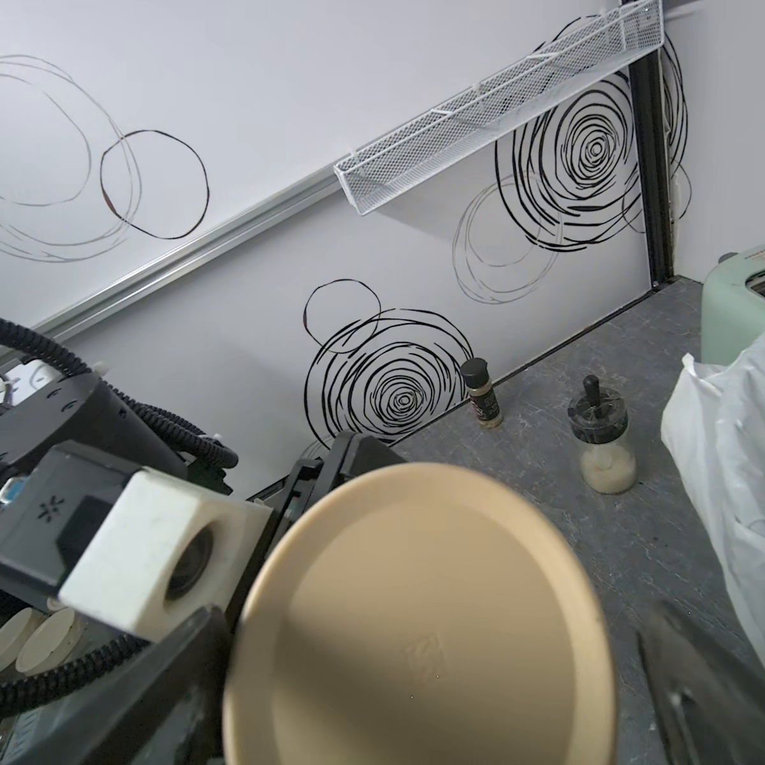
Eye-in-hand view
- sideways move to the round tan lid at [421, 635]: left by 4 millimeters
